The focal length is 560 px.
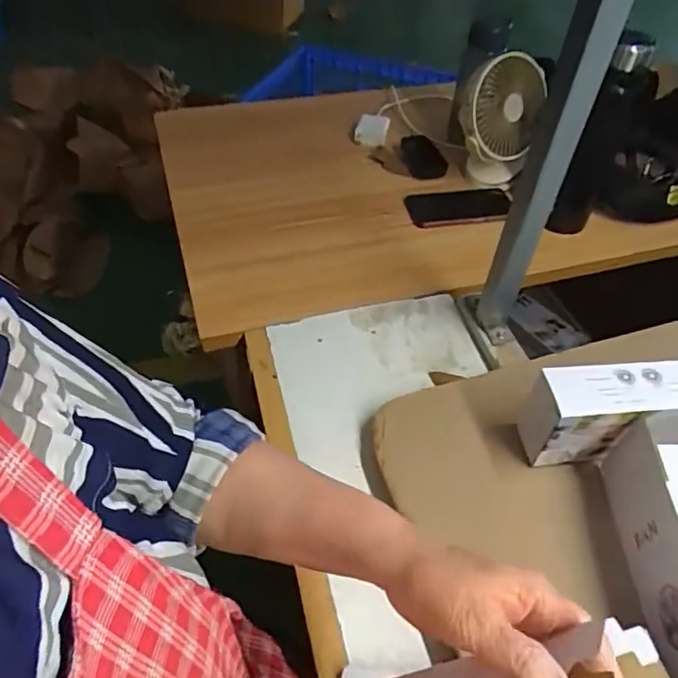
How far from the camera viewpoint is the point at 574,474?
0.544 metres

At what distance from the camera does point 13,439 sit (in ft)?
0.707

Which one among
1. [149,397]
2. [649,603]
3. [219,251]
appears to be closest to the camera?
[149,397]

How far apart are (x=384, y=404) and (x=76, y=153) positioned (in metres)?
2.045

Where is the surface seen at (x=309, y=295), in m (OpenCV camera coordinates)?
(-0.040, -0.058, 0.753)

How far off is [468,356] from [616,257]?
1.060 ft

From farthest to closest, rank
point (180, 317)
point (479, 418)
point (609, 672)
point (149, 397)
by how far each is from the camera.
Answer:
point (180, 317), point (479, 418), point (149, 397), point (609, 672)

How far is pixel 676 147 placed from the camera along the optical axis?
964 millimetres

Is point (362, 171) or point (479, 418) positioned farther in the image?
point (362, 171)

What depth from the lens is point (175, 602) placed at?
278 millimetres

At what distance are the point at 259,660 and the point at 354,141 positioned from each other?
33.69 inches

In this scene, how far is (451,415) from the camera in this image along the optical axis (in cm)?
58.2

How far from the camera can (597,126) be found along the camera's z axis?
2.426ft

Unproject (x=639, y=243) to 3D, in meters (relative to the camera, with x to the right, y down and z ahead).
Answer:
(0.455, -0.144, 0.849)

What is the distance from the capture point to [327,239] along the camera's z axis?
82.1 cm

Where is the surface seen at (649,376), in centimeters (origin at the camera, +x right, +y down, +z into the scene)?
(27.9, 3.3, 50.5)

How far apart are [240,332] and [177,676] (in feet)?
1.552

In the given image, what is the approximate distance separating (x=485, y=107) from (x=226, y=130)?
19.38 inches

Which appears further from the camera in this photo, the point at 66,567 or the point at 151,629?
the point at 151,629

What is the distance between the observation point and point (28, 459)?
21.9 centimetres

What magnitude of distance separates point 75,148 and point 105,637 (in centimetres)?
229.8

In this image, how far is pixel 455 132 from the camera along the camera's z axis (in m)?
0.989

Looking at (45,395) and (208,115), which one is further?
(208,115)
